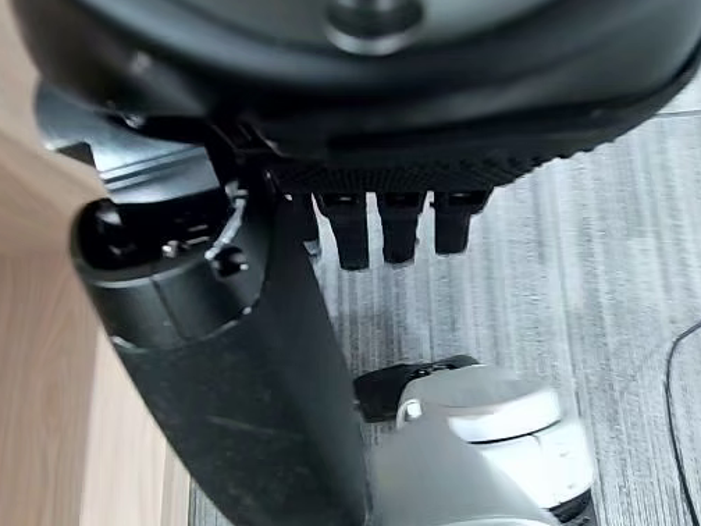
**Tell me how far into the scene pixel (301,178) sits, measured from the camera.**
2.9 inches

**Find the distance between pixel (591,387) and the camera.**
22.1 inches

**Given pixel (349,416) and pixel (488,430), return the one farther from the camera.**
pixel (488,430)

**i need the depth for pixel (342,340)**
24.5 inches

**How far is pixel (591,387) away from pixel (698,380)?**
5.5 inches

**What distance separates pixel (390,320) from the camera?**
24.3 inches

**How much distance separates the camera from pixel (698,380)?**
21.5 inches

